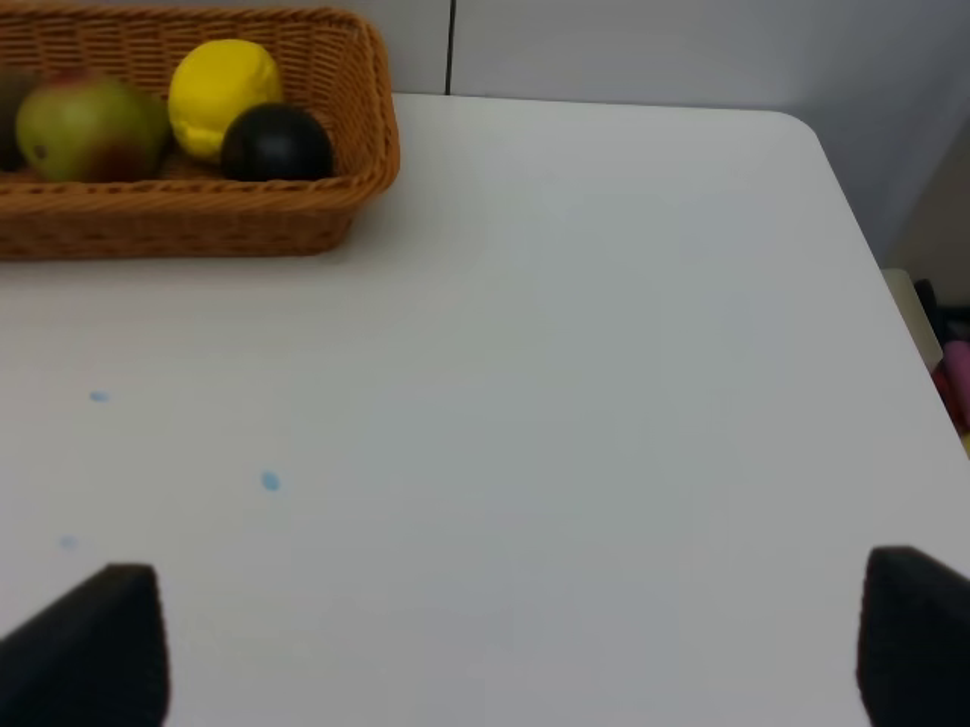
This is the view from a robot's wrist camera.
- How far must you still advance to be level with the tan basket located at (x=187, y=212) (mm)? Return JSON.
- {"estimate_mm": 376}
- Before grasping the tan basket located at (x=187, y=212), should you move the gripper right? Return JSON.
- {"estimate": false}
